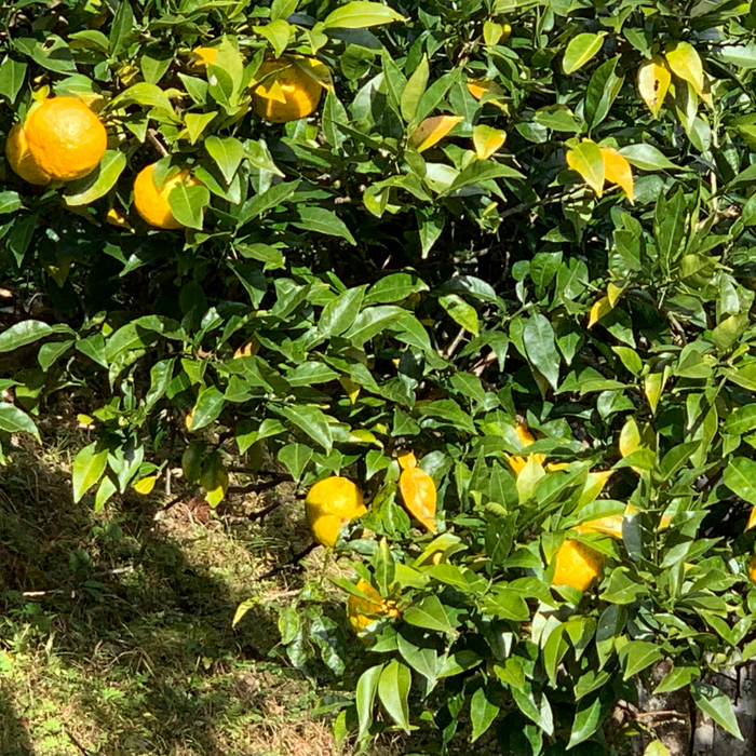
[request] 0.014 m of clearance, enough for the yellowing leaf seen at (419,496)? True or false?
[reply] false
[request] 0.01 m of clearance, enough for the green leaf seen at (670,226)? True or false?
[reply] false
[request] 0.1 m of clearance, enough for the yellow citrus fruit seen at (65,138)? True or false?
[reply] true
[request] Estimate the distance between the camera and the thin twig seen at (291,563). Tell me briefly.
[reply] I'd estimate 1.76 m.
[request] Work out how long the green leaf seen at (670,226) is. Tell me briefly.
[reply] My estimate is 0.07 m.
